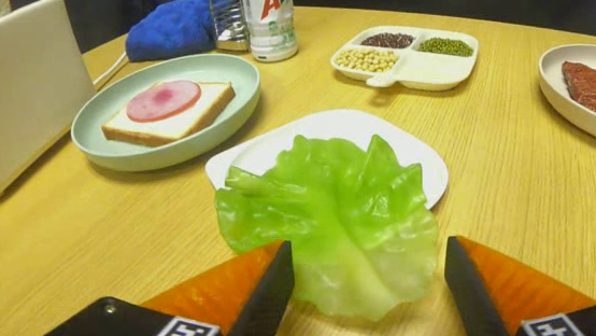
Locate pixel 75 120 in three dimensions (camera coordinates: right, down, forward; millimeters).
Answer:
(-244, -43, 322)

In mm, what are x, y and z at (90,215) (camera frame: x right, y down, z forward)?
(-178, 55, 260)

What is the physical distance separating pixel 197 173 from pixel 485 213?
0.720 feet

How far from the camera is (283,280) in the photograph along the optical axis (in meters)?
0.142

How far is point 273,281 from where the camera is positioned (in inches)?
5.07

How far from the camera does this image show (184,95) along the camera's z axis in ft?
1.138

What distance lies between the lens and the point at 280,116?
1.107 ft

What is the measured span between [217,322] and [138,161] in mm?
207

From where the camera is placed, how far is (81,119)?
335mm

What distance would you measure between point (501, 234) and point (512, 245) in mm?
11

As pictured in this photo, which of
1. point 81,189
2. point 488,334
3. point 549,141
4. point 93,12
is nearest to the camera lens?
point 488,334

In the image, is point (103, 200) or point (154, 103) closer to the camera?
point (103, 200)

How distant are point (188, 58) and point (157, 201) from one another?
0.246 metres

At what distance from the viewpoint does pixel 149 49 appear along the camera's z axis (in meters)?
0.533

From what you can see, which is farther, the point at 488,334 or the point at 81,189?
the point at 81,189

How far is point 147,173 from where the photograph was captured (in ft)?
0.964

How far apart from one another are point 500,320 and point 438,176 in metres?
0.158

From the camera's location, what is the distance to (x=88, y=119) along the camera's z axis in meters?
0.352

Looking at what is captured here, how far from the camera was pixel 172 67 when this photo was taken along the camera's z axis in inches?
16.62

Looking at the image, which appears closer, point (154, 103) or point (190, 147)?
point (190, 147)

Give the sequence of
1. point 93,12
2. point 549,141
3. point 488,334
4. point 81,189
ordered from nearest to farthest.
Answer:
1. point 488,334
2. point 549,141
3. point 81,189
4. point 93,12

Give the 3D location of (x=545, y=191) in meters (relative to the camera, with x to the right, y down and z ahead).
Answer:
(0.169, 0.027, 0.202)

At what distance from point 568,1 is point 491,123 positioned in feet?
1.607
